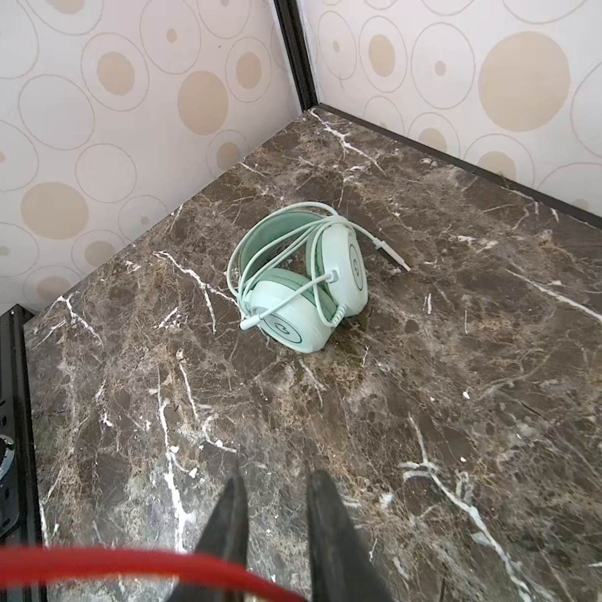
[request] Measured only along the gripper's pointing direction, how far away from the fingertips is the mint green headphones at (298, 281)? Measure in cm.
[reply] 25.2
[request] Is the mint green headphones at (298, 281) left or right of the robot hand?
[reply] right
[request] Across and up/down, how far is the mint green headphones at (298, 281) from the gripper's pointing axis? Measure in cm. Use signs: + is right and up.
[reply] [2.4, -5.5]
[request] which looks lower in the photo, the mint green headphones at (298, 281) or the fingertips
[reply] the fingertips
